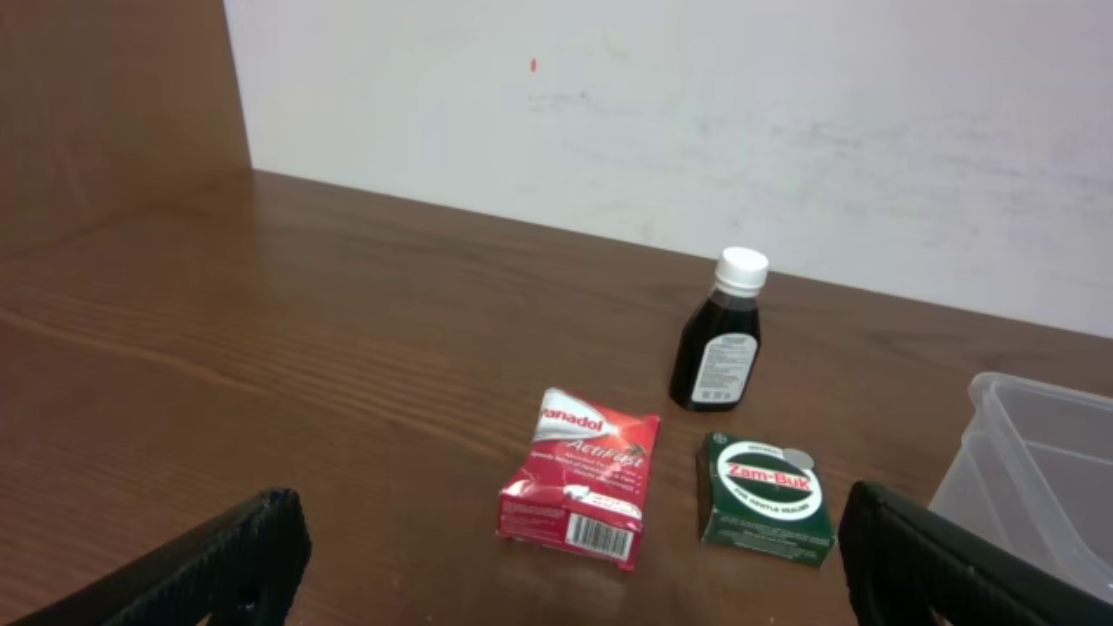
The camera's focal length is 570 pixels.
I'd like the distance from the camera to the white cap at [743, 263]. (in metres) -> I'd estimate 0.336 metres.
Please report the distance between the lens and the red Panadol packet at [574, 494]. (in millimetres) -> 267 millimetres, roughly.
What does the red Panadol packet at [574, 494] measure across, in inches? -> 2.4 inches, roughly.
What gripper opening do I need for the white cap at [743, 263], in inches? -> 1.1 inches
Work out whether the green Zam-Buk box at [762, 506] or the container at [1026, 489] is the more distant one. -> I think the green Zam-Buk box.
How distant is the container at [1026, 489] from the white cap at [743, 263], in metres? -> I get 0.171 metres.
